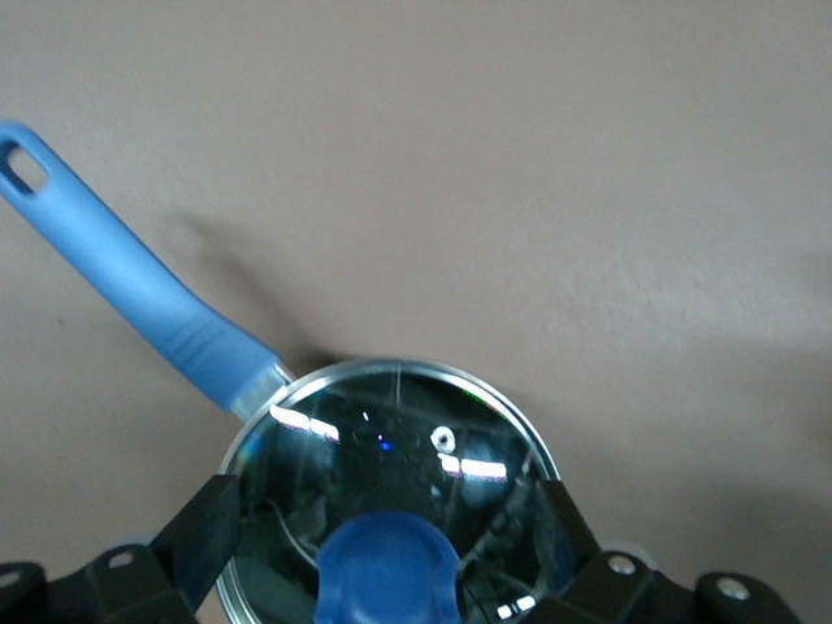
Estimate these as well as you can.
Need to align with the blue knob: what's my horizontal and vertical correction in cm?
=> left 0.2cm, down 3.6cm
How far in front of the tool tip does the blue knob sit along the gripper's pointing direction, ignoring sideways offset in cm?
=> ~2.2cm
